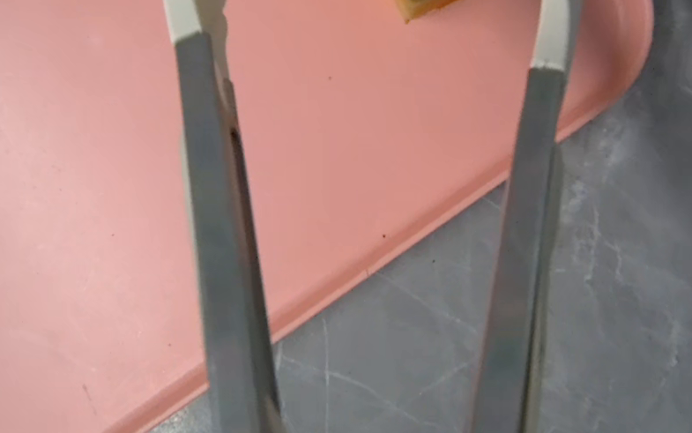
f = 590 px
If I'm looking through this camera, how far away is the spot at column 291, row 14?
Approximately 23.1cm
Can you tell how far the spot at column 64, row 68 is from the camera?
Approximately 24.2cm
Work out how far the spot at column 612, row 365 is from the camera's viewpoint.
Approximately 24.6cm
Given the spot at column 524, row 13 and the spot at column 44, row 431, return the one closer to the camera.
The spot at column 524, row 13
